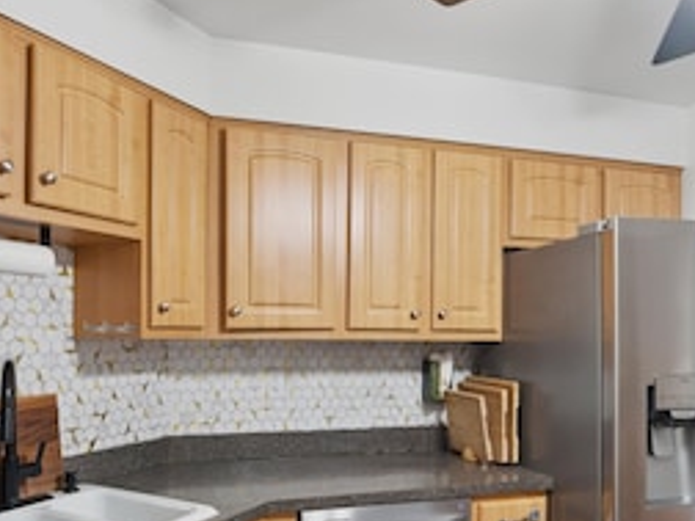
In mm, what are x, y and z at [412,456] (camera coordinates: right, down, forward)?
(253, 813, 2550)

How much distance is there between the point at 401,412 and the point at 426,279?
603mm

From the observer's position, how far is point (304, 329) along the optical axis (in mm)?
2302

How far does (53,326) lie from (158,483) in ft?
1.98

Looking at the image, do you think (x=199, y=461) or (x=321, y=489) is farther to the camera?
(x=199, y=461)

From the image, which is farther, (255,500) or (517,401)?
(517,401)

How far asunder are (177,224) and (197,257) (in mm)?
129

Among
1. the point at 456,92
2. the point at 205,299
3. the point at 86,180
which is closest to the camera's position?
the point at 86,180

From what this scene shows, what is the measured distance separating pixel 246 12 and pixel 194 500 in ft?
5.08

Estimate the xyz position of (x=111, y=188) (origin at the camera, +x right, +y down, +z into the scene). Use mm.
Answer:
(-676, -183, 1862)

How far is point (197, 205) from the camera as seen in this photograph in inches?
86.5

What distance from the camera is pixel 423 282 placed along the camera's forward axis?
8.21 ft

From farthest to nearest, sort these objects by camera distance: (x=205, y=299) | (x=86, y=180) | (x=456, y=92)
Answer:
(x=456, y=92), (x=205, y=299), (x=86, y=180)

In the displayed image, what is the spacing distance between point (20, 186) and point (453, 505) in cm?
157

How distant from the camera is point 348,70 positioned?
8.30 feet

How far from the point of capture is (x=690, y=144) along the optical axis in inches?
119

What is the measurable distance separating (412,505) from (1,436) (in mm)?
1224

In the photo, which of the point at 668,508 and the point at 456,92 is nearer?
the point at 668,508

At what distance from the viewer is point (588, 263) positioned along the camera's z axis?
215cm

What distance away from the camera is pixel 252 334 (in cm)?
224

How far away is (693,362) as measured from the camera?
208cm

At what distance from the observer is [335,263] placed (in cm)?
238

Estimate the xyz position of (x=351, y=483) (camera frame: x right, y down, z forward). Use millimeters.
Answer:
(6, 745, 2035)
